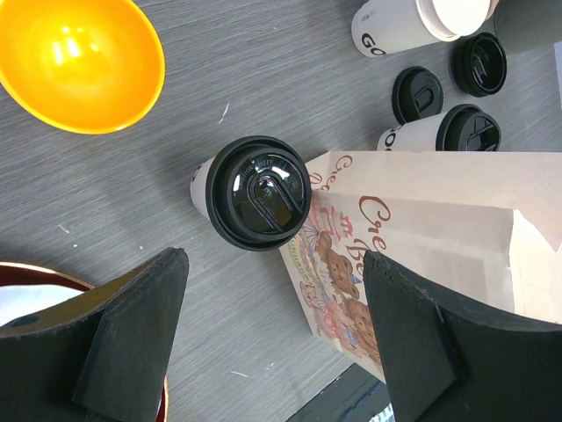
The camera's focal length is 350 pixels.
Prompt: How far away does the bowl located at (79,57) sit from the point where this was shot (inches)?
Response: 10.9

Prompt: Nearer to camera: the point at (367,390), or the paper bag located at (421,237)?
Response: paper bag located at (421,237)

Prompt: So how far away from us is the point at (537,117) in this picture (inches)?
Response: 25.4

Prompt: Does the point at (143,342) or the point at (173,55) sit farther from the camera?
Response: point at (173,55)

